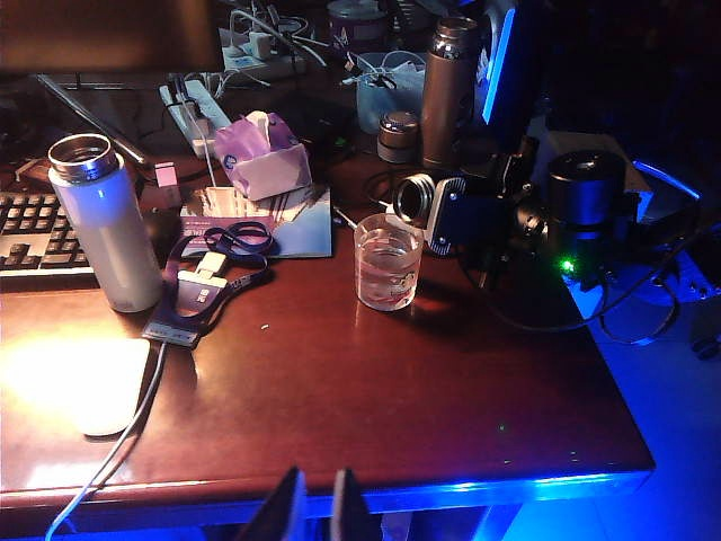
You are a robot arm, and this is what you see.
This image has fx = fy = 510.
From where this photo was taken, how far away is the table @ column 394, row 382? (Unit: mm) -> 543
From the camera's point of view, is the spot at pixel column 60, row 104 or the blue lanyard @ column 208, row 272 farther away? -> spot at pixel column 60, row 104
Which of the two, the cup @ column 388, row 262 or the spot at pixel column 247, row 134, is further from the camera? -> spot at pixel column 247, row 134
